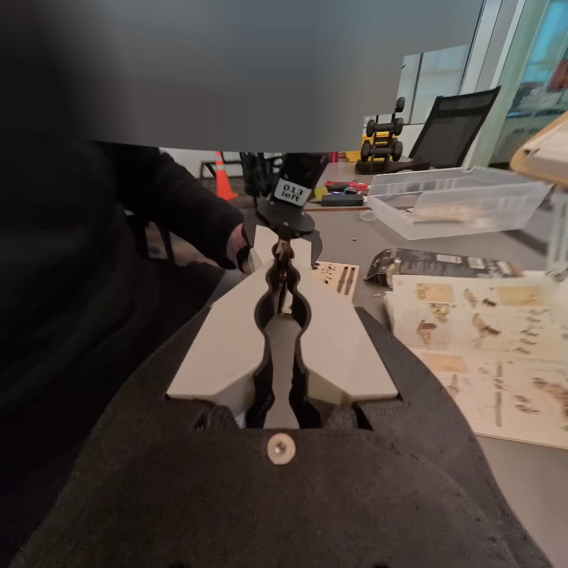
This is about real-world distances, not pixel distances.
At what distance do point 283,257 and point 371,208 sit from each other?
595mm

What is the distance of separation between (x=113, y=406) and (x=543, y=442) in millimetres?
296

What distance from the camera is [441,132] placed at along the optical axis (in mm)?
1467

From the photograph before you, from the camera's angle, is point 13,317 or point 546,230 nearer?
point 13,317

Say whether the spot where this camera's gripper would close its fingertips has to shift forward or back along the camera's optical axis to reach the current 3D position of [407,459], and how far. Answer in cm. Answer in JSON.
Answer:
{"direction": "back", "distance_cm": 10.5}

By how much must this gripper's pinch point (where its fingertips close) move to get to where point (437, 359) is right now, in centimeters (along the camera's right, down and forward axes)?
(16.4, 9.6, 10.4)

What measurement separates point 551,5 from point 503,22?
1.790ft

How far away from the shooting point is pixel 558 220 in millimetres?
302

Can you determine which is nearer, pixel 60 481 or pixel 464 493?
pixel 464 493

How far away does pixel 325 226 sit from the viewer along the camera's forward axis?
61.6cm

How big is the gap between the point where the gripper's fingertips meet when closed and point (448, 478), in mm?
123

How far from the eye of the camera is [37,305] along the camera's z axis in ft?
0.54

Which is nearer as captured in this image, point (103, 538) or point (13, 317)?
point (103, 538)

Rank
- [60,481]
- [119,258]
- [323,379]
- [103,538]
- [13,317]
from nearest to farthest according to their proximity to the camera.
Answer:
[103,538] → [323,379] → [13,317] → [60,481] → [119,258]

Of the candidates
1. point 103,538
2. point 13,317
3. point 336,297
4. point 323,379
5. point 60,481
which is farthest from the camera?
point 60,481

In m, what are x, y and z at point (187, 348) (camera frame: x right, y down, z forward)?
(-0.031, 0.021, 0.076)

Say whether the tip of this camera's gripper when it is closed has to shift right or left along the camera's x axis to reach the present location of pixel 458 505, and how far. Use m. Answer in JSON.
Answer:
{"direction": "right", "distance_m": 0.030}

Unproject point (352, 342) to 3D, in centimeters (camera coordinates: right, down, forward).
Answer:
(2.3, 1.9, 7.9)

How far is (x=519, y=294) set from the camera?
26.8 cm

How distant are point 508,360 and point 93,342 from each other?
15.73 inches

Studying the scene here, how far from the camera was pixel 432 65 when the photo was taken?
3901 mm

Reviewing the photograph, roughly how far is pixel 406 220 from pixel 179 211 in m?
0.44

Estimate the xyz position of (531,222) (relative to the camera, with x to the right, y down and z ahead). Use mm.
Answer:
(581, -144, 559)

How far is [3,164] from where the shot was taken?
0.507 feet

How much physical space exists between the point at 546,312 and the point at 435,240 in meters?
0.29

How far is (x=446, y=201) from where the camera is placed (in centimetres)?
46.6

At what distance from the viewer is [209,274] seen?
44.4 centimetres
